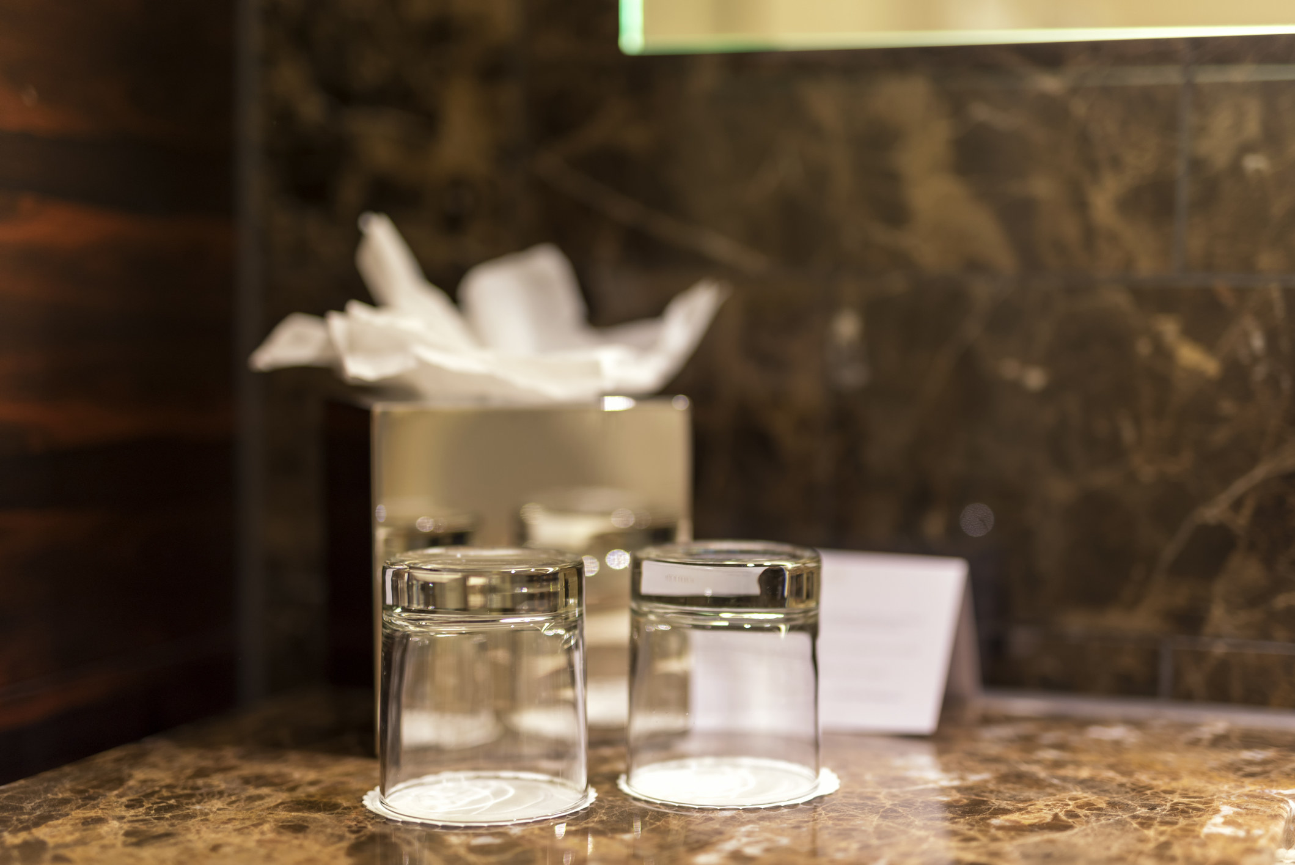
Measured from the camera, the clear glass cup at [483, 686] is 0.76 m away.
The image puts the white folded card at [887, 639] at a depth of 0.84 m.
distance from the clear glass cup at [483, 686] to the tissue box at [481, 485] is roughly 0.08 m
As far as I can tell, the folded tissue at [487, 331] is 0.84 m from the camera.
In this image, the depth of the tissue box at [481, 485] is roughly 0.78 m.
The vector from the white paper coaster at [480, 798] to the white folded card at [887, 639] has a length of 0.21 m.
In this photo, of the white paper coaster at [480, 798] and the spot at [797, 28], the one closer to the camera is the white paper coaster at [480, 798].
The Euclidean distance from the spot at [797, 28] to the folded tissue at [487, 331] measures 0.20 m.
